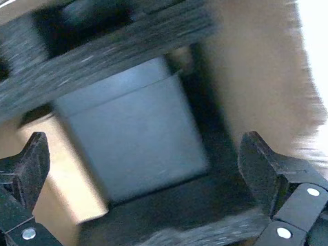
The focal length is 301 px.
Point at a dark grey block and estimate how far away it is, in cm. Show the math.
Pixel: (136, 128)
Edge pixels: (80, 156), (190, 111)
Size in pixels = √((190 - 80)² + (156 - 111)²) = 119 px
True size ≈ 16.6 cm
Distance = focal length · true size / size in pixels = 301 · 16.6 / 119 = 42.0 cm
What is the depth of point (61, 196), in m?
0.44
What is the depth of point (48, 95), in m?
0.27
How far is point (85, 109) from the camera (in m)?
0.39
